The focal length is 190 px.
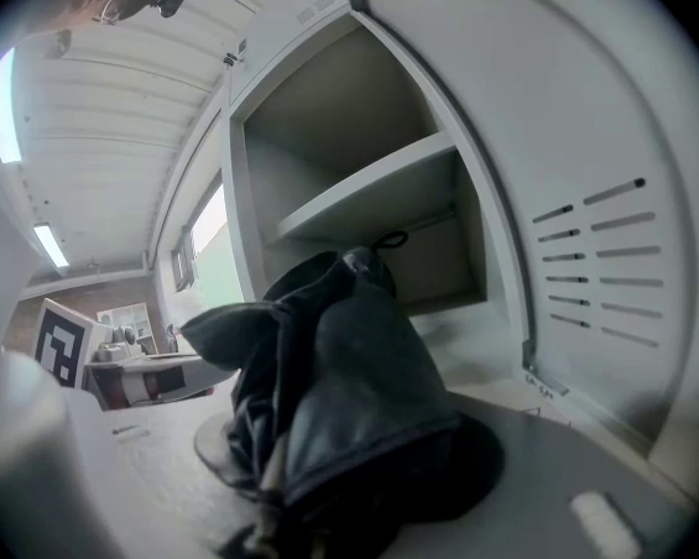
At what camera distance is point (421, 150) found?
0.161m

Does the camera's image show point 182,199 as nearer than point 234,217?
No

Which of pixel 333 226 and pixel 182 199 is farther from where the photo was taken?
pixel 182 199

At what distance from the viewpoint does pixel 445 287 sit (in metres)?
0.473

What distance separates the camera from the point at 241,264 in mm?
219

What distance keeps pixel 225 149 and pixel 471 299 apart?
0.518 metres

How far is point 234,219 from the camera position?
22.0 centimetres

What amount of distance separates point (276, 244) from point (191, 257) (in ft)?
9.568

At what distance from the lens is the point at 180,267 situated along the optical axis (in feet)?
8.335

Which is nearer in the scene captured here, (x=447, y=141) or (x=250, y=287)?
(x=447, y=141)

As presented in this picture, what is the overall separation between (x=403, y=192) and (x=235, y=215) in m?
0.226

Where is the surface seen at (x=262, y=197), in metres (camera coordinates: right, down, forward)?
(-0.129, -0.125, 0.254)

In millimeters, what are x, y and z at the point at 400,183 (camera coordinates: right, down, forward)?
(60, -114, 206)

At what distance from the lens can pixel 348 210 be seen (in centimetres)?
24.6

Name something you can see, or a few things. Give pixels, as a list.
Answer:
- umbrella (335,370)

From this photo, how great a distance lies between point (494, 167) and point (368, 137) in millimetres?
411

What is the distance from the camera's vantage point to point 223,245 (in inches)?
65.59

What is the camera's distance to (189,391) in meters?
0.114
